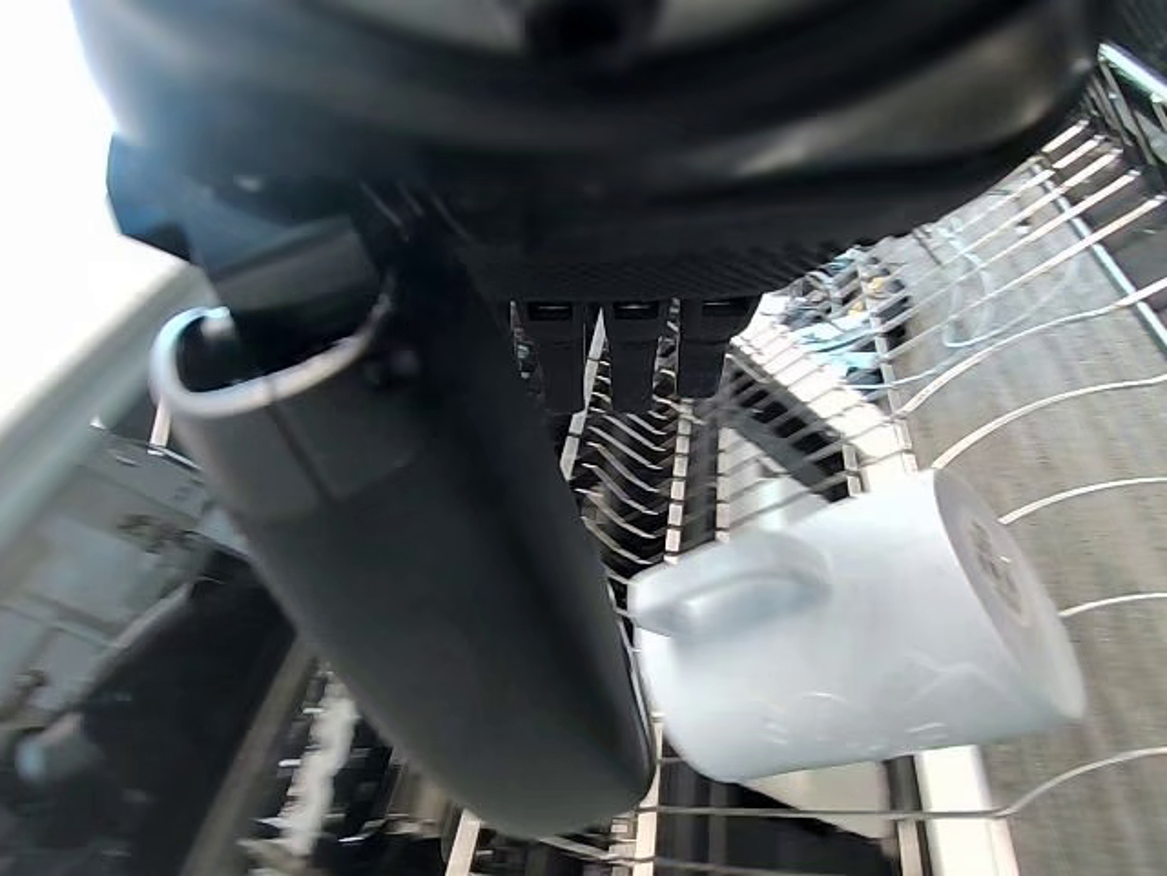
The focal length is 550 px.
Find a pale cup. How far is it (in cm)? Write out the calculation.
Location: (857, 641)
Opposite edges: (809, 516), (890, 758)
Size in pixels = √((890 - 809)² + (758 - 516)²) = 255 px
True size ≈ 8.4 cm
Distance = focal length × true size / size in pixels = 550 × 8.4 / 255 = 18.1 cm
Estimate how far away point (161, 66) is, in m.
0.043
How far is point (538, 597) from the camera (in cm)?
6.6
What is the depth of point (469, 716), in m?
0.068
